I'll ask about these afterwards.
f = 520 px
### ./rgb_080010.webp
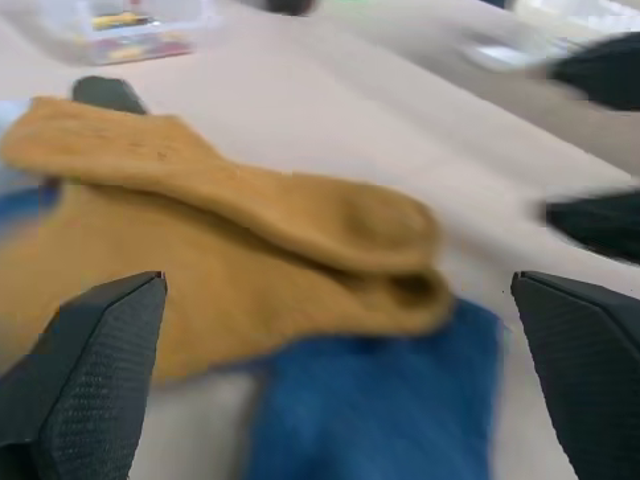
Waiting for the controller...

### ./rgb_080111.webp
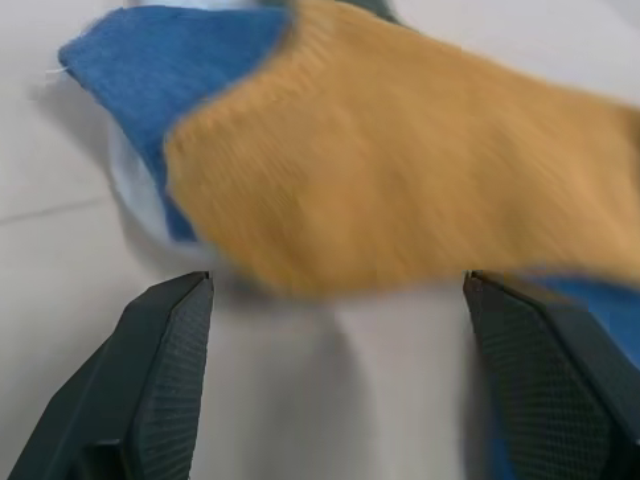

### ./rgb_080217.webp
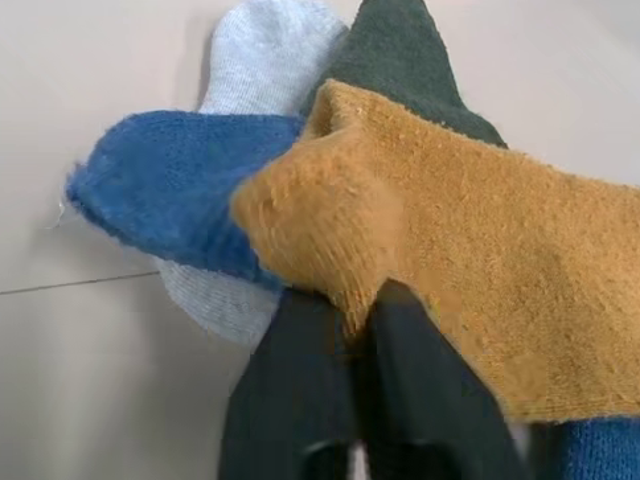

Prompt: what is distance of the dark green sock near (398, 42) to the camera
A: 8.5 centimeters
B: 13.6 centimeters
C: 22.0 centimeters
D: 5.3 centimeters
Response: C

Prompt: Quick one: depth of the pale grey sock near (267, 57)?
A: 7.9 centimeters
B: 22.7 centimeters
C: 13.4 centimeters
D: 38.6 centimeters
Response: B

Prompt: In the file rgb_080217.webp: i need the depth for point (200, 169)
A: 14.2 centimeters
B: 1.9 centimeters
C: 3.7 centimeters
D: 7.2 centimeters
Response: A

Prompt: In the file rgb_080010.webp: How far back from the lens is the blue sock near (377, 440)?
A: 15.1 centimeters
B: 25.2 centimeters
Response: A

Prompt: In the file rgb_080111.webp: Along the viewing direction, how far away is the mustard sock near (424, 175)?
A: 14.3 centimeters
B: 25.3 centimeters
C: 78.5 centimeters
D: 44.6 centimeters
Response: A

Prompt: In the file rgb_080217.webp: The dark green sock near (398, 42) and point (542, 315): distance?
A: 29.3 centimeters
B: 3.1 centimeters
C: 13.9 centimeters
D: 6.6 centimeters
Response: C

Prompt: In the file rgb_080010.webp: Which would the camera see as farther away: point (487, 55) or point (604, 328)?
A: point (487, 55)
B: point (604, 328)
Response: A

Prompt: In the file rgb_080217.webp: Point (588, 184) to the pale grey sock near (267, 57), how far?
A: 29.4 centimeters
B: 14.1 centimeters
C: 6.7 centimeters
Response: B

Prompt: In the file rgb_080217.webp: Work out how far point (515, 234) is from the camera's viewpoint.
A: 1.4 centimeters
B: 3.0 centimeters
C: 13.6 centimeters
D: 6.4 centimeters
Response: C

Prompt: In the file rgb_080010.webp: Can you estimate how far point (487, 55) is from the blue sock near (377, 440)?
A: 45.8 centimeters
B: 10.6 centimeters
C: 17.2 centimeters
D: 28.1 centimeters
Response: A

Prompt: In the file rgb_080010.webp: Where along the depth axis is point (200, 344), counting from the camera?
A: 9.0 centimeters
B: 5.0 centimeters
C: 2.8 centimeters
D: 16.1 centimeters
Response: D

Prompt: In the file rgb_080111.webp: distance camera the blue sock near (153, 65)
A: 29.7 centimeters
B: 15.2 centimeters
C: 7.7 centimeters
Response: B

